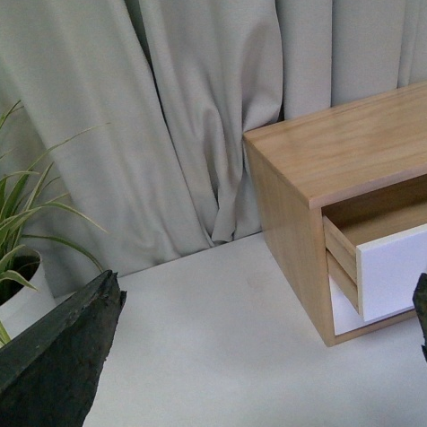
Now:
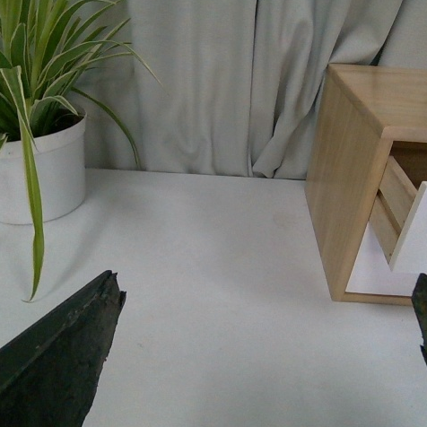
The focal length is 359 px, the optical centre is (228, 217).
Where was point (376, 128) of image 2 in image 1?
[303, 201]
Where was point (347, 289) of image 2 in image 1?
[336, 332]
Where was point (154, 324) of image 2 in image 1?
out of view
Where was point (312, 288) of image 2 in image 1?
[306, 341]
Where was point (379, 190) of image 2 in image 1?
[326, 248]
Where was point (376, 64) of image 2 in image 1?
[283, 118]
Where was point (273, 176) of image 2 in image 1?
[232, 239]
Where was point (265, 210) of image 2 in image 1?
[238, 276]
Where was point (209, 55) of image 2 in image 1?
[135, 161]
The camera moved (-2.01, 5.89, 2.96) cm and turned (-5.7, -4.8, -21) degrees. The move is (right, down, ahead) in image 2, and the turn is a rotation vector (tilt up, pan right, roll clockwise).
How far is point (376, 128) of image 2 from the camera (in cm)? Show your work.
In image 1: (303, 201)
Lens distortion: small
Corrected for the turn = (303, 201) rotated by (5.7, 4.8, 21) degrees = (342, 199)
Shift in y = 199 - 128 = 71 px
Pixels from centre = 199 - 217 = -18 px
Depth = (focal length * move down - pixels from centre * move ahead) / shift = (359 * 5.89 - (-18) * 2.96) / 71 = (2114.51 - (-53.28)) / 71 = 2167.79 / 71 = 30.5 cm
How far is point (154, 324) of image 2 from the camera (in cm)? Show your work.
In image 1: out of view, so can't triangulate
Depth by eye ~ 37.3 cm
